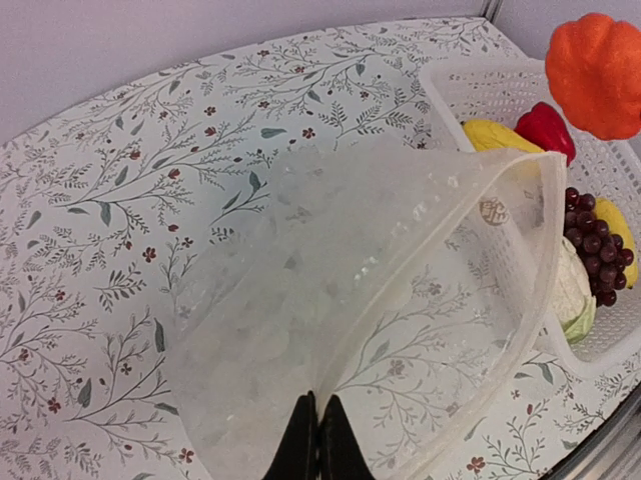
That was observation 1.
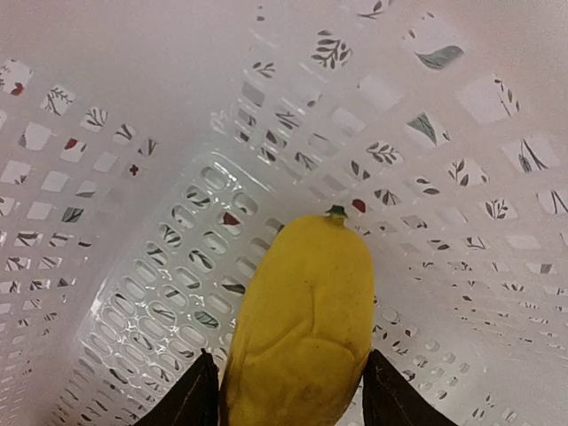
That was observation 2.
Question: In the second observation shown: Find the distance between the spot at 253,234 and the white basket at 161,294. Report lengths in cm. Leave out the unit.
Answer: 4.7

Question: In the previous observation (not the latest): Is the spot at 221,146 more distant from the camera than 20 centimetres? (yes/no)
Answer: Yes.

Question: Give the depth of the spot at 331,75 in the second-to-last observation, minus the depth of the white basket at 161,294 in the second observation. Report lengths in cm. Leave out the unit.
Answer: 34.6

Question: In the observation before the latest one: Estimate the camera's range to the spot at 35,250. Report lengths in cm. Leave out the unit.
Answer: 33.7

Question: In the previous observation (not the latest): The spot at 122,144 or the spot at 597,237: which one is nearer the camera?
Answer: spot at 597,237

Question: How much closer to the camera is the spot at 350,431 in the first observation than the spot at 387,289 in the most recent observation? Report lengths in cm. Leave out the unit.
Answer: 4.8

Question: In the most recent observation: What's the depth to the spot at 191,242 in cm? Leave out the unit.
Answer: 11.4

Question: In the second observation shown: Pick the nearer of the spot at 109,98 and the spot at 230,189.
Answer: spot at 109,98

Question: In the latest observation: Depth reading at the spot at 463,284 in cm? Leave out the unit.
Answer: 8.2

